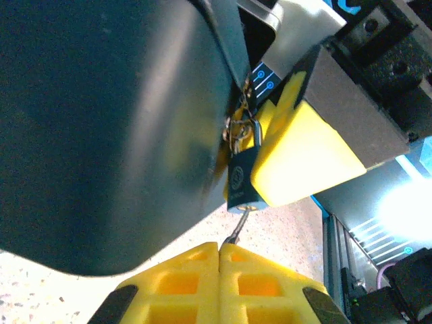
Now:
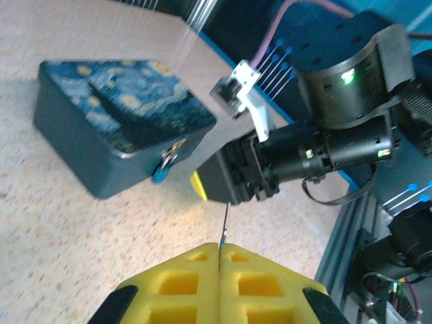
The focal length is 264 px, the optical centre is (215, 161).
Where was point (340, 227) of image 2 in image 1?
[328, 270]
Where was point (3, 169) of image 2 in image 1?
out of view
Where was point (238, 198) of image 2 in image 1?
hidden
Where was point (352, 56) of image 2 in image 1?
out of view
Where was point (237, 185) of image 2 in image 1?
hidden
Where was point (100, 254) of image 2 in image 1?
out of view
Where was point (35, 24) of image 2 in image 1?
out of view
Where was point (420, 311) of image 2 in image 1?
out of view
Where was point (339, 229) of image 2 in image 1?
[327, 274]
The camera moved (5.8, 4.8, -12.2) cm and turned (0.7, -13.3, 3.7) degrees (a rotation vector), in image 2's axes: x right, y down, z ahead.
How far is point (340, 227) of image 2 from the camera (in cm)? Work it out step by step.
Match in image 1: (328, 270)
Lens distortion: small
Without the rotation = (328, 270) rotated by (-0.7, 13.3, -3.7) degrees = (420, 279)
Shift in x = 420 - 340 = 80 px
Pixels from centre = 420 - 215 = 205 px
Depth = (focal length × move right - pixels from centre × move ahead) / shift = (264 × 5.8 - 205 × (-12.2)) / 80 = (1531.2 - (-2501)) / 80 = 4032.2 / 80 = 50.4 cm
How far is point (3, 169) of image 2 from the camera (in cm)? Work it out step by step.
Match in image 1: out of view, so can't triangulate
Depth ≈ 23.6 cm
